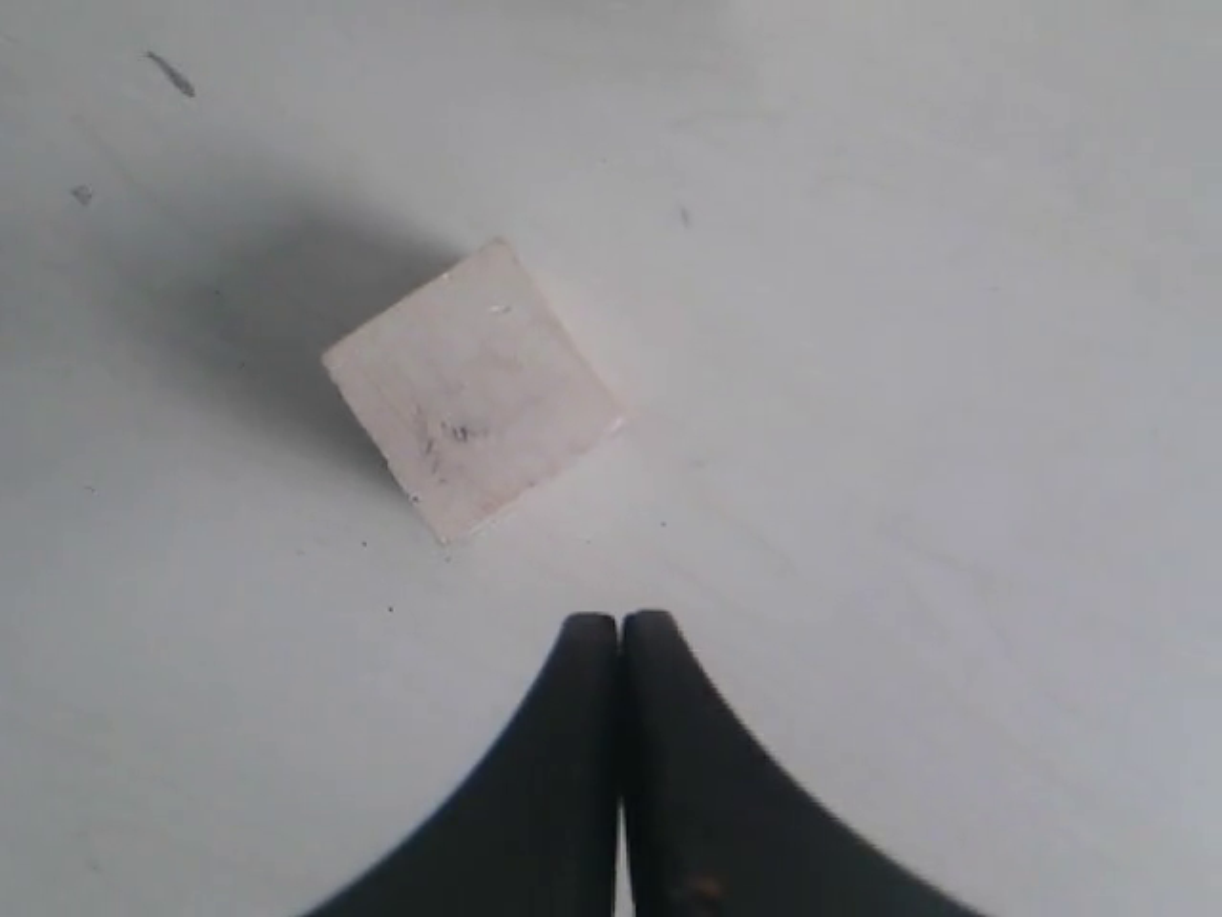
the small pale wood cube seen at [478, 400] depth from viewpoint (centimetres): 16.2
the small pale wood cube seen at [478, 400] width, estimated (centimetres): 3.7
